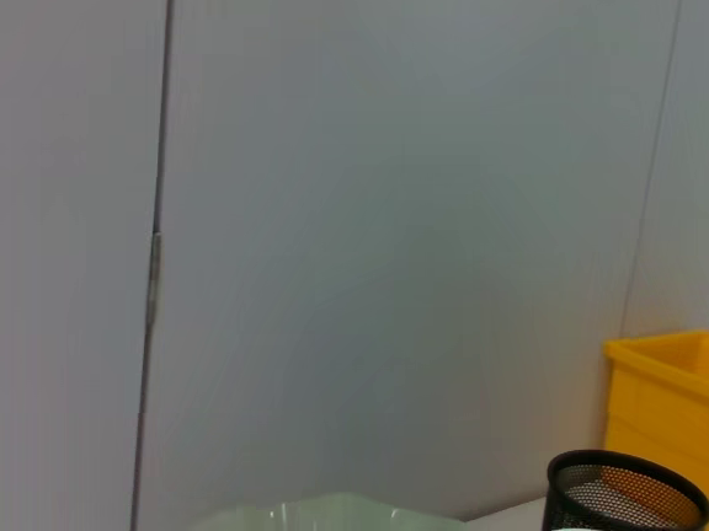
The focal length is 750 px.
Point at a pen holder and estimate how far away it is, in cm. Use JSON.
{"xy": [627, 495], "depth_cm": 42.9}
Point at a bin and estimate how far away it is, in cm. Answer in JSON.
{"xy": [702, 408], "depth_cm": 54.1}
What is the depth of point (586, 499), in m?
0.426
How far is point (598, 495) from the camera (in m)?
0.429
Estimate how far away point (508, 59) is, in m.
0.481
